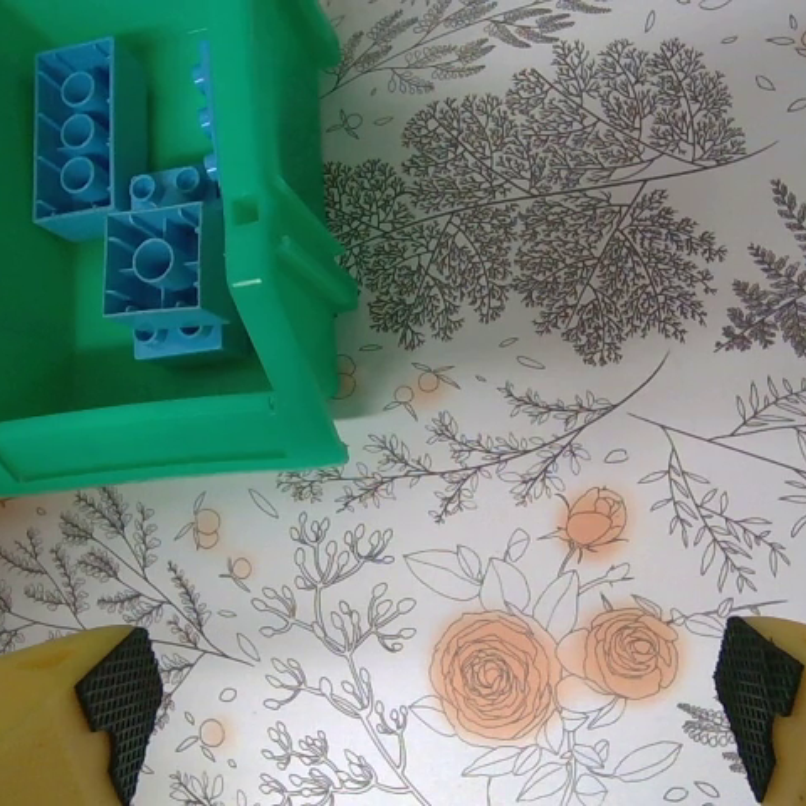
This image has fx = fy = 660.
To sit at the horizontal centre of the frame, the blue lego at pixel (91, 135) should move right.
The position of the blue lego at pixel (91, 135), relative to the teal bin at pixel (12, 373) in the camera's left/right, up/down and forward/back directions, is 2.1 centimeters right, 8.1 centimeters up and 0.9 centimeters forward.
